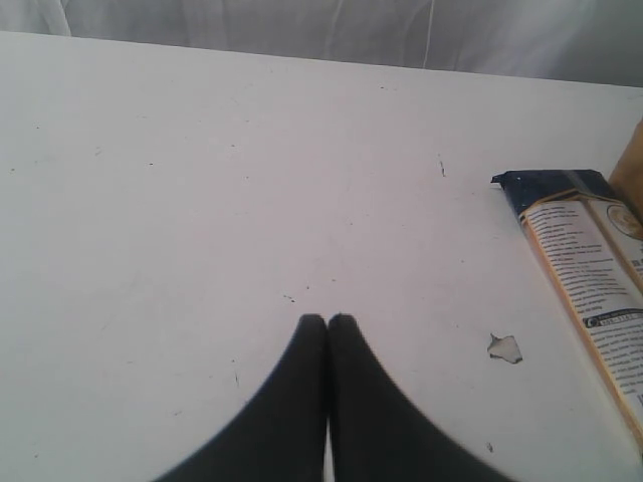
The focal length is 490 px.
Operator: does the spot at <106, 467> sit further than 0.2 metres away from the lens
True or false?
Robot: True
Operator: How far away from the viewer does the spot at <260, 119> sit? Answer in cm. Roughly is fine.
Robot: 53 centimetres
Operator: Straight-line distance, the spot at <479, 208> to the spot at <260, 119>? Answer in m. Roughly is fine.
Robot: 0.24 metres
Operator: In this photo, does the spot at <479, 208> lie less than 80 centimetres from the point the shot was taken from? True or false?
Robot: True
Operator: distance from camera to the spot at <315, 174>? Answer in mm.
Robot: 448 millimetres
